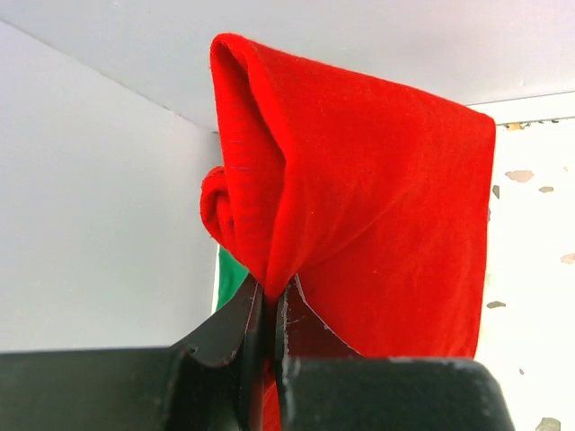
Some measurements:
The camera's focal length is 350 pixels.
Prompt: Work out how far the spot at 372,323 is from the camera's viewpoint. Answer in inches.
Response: Roughly 6.3 inches from the viewpoint.

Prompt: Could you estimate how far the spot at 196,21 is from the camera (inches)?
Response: Estimated at 9.5 inches.

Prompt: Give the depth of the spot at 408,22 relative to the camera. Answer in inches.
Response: 8.7 inches, roughly.

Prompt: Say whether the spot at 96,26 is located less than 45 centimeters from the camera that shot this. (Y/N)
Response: Y

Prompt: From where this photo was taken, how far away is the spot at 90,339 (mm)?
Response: 334 millimeters, roughly.

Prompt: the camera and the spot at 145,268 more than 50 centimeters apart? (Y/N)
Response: N

